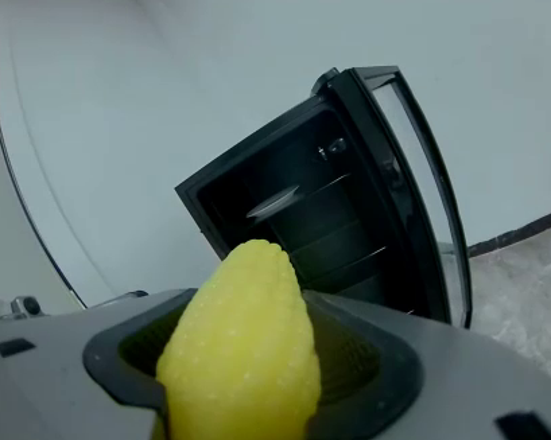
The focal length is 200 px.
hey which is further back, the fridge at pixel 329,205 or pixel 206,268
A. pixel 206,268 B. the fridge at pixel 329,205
A. pixel 206,268
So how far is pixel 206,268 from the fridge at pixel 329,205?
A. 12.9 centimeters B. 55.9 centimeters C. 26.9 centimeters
B. 55.9 centimeters
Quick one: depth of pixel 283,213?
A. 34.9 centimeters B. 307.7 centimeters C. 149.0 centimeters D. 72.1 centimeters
D. 72.1 centimeters
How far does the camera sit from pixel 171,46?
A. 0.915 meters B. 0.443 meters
A. 0.915 meters
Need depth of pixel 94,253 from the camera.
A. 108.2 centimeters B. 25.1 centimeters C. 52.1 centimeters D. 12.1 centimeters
C. 52.1 centimeters
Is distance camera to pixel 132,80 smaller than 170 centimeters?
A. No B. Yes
B. Yes
